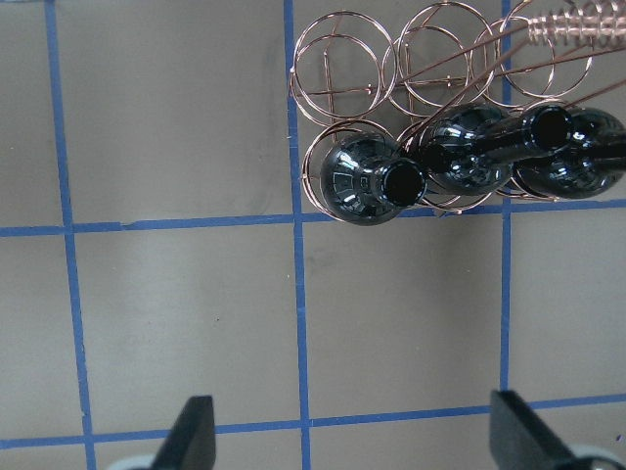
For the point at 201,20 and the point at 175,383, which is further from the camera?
the point at 175,383

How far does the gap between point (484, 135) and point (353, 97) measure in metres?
0.212

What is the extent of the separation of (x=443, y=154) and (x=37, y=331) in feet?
1.508

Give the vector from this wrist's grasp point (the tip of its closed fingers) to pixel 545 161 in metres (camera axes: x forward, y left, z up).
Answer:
(0.197, -0.168, 0.116)

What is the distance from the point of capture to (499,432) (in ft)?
0.452

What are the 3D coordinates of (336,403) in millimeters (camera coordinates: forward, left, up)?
(526, -21, -200)

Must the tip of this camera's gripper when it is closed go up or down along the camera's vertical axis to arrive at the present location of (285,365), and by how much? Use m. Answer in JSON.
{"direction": "down", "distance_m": 0.092}

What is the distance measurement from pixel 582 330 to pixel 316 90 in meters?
0.420

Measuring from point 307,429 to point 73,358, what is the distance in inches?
10.80

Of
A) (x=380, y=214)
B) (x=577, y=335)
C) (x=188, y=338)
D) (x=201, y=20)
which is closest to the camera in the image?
(x=380, y=214)

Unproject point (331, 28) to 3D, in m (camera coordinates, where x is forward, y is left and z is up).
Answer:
(0.480, -0.013, 0.216)

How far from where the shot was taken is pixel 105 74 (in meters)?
0.467

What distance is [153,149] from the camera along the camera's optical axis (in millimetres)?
479

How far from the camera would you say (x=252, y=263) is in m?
0.500

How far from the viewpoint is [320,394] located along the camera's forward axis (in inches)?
20.60

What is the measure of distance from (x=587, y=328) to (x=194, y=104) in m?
0.521

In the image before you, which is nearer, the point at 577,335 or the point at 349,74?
the point at 349,74

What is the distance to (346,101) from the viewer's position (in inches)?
19.23

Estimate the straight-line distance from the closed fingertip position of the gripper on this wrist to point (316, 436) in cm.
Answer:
41.0

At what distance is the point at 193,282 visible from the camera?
49.8 cm

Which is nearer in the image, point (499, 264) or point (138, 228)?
point (138, 228)

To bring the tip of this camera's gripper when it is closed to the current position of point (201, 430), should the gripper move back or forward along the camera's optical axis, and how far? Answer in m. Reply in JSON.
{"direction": "back", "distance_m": 0.032}

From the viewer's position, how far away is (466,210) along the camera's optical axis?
50.6cm

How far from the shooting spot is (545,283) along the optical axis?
528 mm

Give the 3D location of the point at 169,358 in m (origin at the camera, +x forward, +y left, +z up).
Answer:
(0.505, 0.167, -0.142)

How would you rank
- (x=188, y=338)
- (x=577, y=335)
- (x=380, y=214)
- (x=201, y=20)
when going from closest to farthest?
(x=380, y=214)
(x=201, y=20)
(x=188, y=338)
(x=577, y=335)

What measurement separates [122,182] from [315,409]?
13.11 inches
